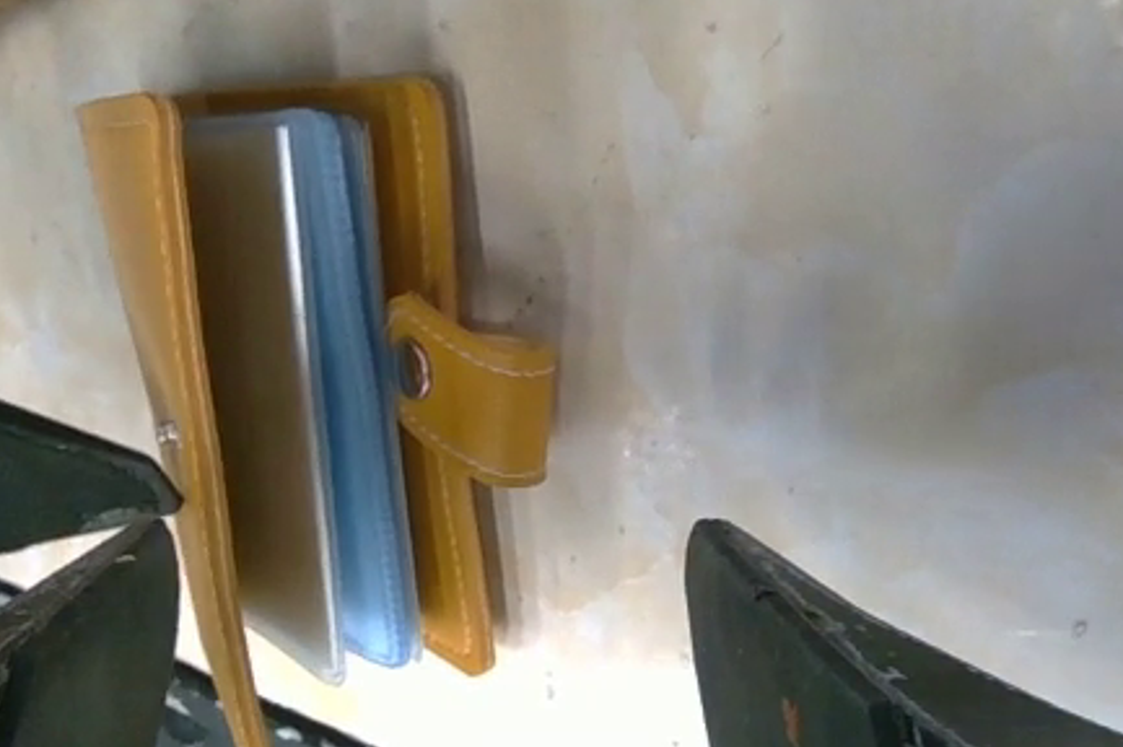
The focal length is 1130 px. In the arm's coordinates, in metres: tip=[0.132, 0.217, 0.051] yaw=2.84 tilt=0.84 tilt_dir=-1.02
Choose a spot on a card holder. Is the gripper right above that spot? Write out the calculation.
Card holder: at (473, 405)
Going straight down, the gripper lands at: (600, 448)
Gap right in the image ≈ -0.013 m
Gap up in the image ≈ 0.008 m
Image right, in the arm's axes = (cos(yaw), sin(yaw)) = (cos(2.84), sin(2.84)) = (-0.955, 0.297)
Image up, in the arm's axes = (-sin(yaw), cos(yaw)) = (-0.297, -0.955)
Move = gap right × image right + gap up × image up = -0.013 × (-0.955, 0.297) + 0.008 × (-0.297, -0.955) = (0.010, -0.012) m
New position = tip + move = (0.132, 0.217) + (0.010, -0.012) = (0.142, 0.205) m
Distance to move = √(0.010² + (-0.012)²) = 0.016 m
Lined up (within 0.02 m)? 0.016 < 0.02, so yes
